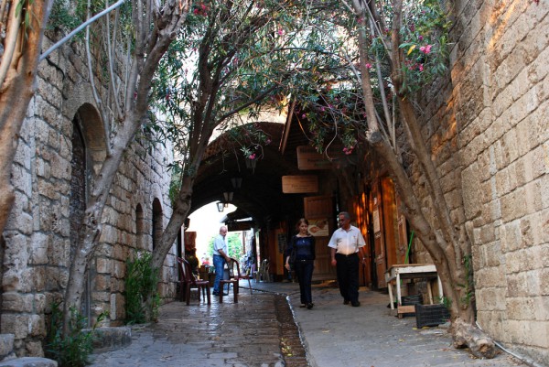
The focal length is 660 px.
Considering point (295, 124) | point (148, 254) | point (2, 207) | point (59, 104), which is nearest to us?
point (2, 207)

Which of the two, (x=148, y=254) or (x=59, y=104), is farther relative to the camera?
(x=148, y=254)

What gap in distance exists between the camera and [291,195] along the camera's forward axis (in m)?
21.8

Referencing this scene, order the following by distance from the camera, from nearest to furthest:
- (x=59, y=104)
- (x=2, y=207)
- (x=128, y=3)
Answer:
(x=2, y=207), (x=59, y=104), (x=128, y=3)

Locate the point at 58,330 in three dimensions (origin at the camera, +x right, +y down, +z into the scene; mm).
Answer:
(-1831, 1247, 5570)

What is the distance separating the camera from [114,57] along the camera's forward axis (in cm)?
710

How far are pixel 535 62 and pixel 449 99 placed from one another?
7.35ft

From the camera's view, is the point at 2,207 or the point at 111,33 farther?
the point at 111,33

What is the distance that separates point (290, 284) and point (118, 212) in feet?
36.7

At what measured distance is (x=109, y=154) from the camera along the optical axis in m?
5.73

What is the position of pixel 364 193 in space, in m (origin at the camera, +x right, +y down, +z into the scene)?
(1.76, 0.20, 12.84)

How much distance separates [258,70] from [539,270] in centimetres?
550

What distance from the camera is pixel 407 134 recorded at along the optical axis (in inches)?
243

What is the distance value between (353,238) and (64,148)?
4.56 m

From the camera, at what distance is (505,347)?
5.24 metres

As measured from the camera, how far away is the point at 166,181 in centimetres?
1361

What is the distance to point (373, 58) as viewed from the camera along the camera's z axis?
7.72 m

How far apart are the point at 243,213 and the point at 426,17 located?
2317 cm

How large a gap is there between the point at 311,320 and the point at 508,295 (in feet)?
11.2

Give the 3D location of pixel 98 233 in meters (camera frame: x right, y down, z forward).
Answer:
(-1.52, 0.44, 5.70)

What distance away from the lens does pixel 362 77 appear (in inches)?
245

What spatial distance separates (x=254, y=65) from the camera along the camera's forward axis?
346 inches

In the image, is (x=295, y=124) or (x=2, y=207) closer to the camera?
(x=2, y=207)
